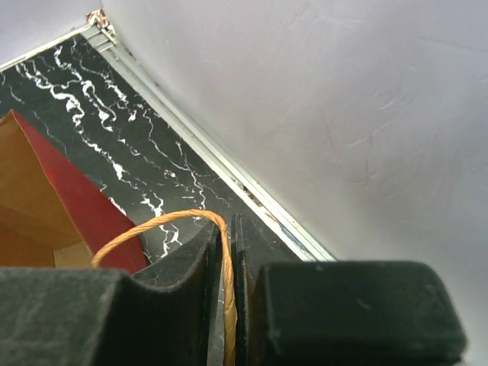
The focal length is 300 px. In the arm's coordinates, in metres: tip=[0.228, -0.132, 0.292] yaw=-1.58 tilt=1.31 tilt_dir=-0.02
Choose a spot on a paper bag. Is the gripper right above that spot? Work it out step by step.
Paper bag: pixel (56, 219)
Going straight down, the gripper lands at: (227, 285)
Gap right in the image ≈ -0.196 m
Gap up in the image ≈ 0.063 m
Image right, in the arm's axes = (cos(yaw), sin(yaw)) = (cos(-1.58), sin(-1.58)) = (-0.009, -1.000)
Image up, in the arm's axes = (-sin(yaw), cos(yaw)) = (1.000, -0.009)
Move = gap right × image right + gap up × image up = -0.196 × (-0.009, -1.000) + 0.063 × (1.000, -0.009) = (0.065, 0.195) m
New position = tip + move = (0.228, -0.132) + (0.065, 0.195) = (0.293, 0.063) m
Distance to move = √(0.065² + 0.195²) = 0.206 m
Lined up (within 0.02 m)? 0.206 ≥ 0.02, so no
